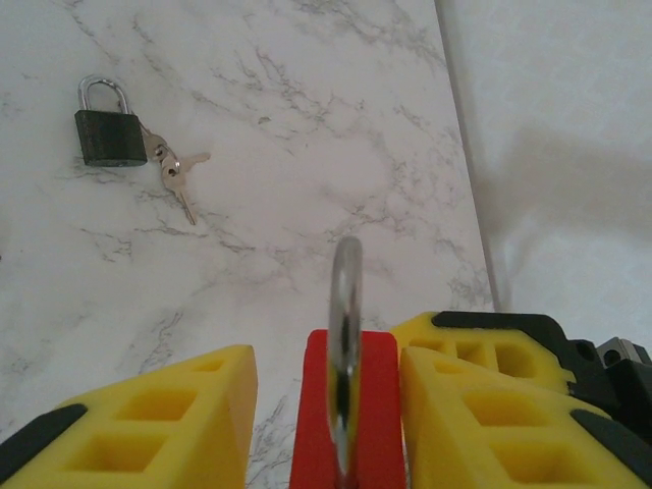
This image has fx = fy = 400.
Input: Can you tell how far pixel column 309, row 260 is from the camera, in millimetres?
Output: 331 millimetres
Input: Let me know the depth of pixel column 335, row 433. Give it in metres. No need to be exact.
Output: 0.06 metres
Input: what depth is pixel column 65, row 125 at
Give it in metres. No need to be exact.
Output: 0.21 metres
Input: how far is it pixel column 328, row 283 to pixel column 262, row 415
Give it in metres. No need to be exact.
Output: 0.12 metres
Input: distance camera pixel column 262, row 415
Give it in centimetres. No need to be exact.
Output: 27 centimetres
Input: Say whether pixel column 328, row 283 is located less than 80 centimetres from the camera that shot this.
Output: yep
